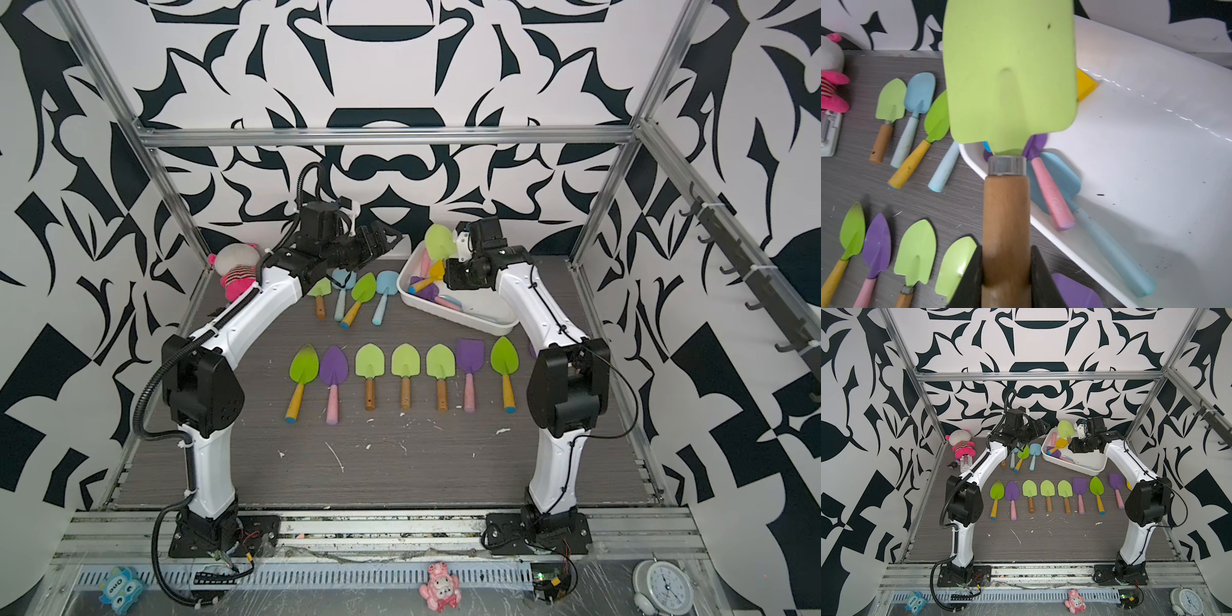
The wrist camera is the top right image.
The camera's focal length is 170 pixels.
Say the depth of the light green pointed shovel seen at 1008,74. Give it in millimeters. 81 millimeters
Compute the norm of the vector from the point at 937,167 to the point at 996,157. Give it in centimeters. 29.5 centimeters
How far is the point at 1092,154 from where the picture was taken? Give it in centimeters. 27.4 centimeters
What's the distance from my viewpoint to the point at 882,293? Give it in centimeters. 29.7 centimeters
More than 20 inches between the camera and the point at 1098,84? no
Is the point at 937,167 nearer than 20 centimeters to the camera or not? no
